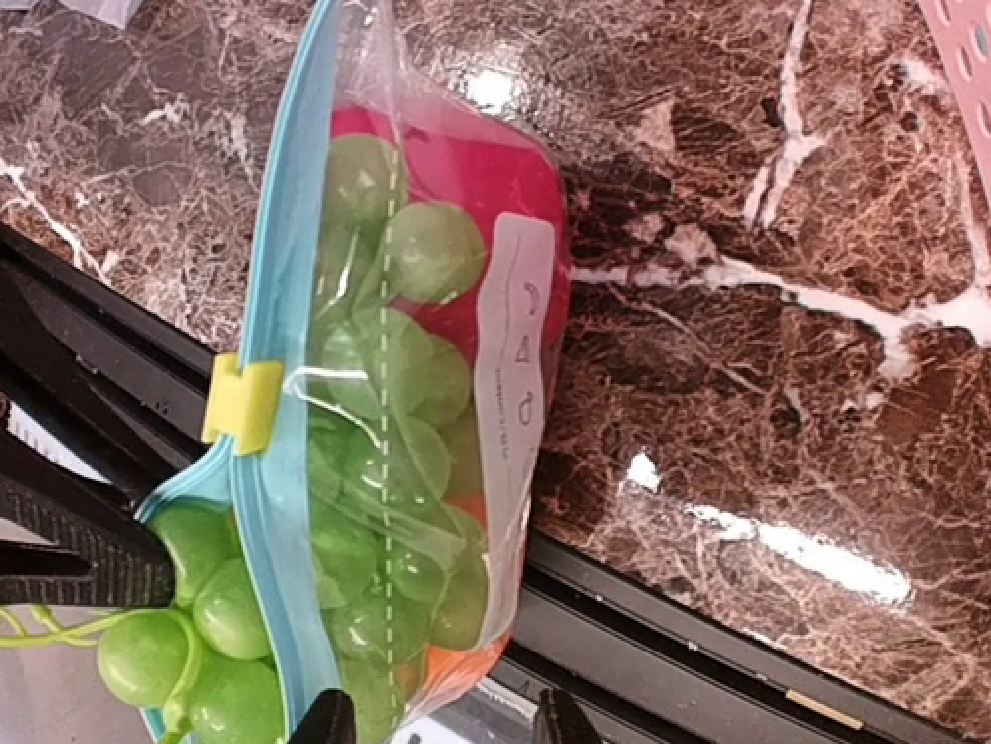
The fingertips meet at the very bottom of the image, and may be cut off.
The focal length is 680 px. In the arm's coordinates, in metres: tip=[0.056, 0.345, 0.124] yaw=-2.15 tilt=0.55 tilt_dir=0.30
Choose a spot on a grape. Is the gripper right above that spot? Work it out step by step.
Grape: pixel (436, 253)
Where the gripper would land: (609, 512)
Error right in the image ≈ -0.015 m
Error up in the image ≈ 0.070 m
Image right, in the arm's axes = (cos(yaw), sin(yaw)) = (cos(-2.15), sin(-2.15)) = (-0.547, -0.837)
Image up, in the arm's axes = (-sin(yaw), cos(yaw)) = (0.837, -0.547)
Move = error right · image right + error up · image up = -0.015 · (-0.547, -0.837) + 0.070 · (0.837, -0.547) = (0.067, -0.026) m
Goal = tip + move = (0.056, 0.345) + (0.067, -0.026) = (0.123, 0.319) m
Distance to move = √(0.067² + (-0.026)²) = 0.072 m
Lined up (within 0.02 m)? 0.072 ≥ 0.02, so no
